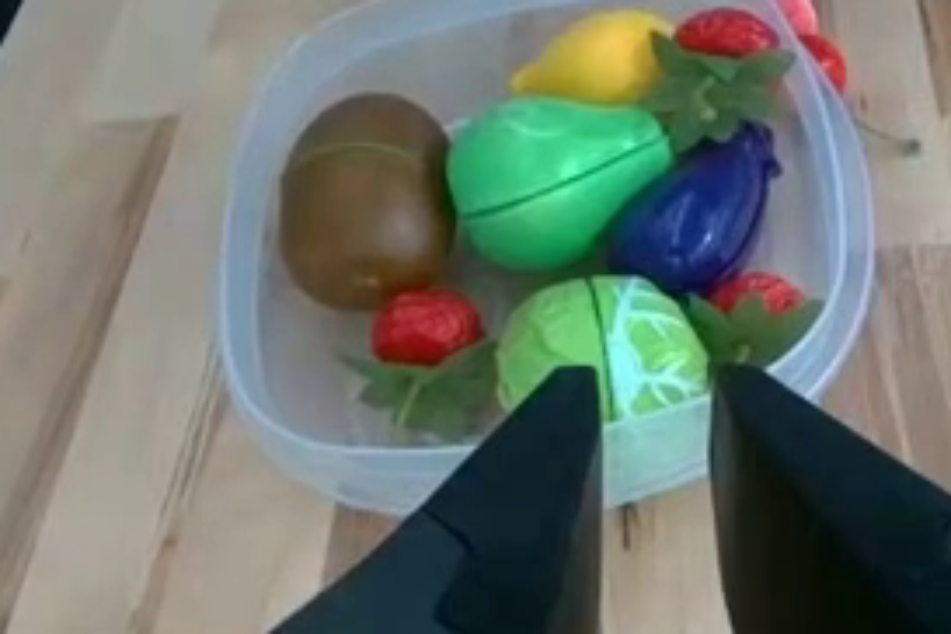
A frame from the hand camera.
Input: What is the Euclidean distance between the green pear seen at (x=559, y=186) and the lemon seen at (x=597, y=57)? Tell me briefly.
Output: I'd say 4.3 centimetres.
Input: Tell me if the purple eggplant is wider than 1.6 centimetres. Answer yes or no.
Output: yes
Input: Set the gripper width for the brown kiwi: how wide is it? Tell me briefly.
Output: Looks like 4.6 centimetres.
